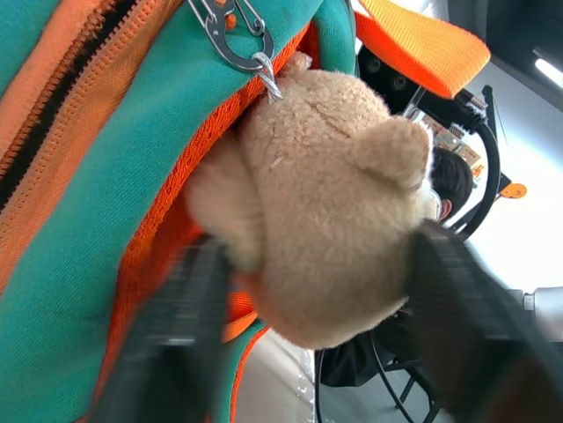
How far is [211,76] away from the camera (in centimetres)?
9.0

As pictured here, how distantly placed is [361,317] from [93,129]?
0.090 m

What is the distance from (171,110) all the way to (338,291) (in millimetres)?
61

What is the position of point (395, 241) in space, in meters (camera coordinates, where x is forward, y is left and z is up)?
(0.087, -0.029, -0.007)

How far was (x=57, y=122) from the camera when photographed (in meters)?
0.092

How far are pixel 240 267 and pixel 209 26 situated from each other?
0.210ft

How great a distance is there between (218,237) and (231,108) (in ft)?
0.120

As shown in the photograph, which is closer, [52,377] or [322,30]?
[52,377]

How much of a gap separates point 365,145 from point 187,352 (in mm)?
62

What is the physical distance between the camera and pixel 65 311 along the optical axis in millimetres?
81

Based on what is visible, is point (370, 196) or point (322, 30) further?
point (322, 30)

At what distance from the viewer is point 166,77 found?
92mm

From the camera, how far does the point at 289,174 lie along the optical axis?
9.0cm

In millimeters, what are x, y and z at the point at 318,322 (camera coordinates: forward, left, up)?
(93, -10, -29)

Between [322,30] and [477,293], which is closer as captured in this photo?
[477,293]

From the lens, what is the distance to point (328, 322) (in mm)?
92

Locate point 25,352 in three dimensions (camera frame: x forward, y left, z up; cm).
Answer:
(8.4, 6.3, -3.4)

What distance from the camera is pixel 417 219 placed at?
90 mm

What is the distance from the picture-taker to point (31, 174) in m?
0.093

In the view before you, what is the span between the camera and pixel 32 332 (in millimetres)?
82

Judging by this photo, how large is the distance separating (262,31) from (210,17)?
1.5cm
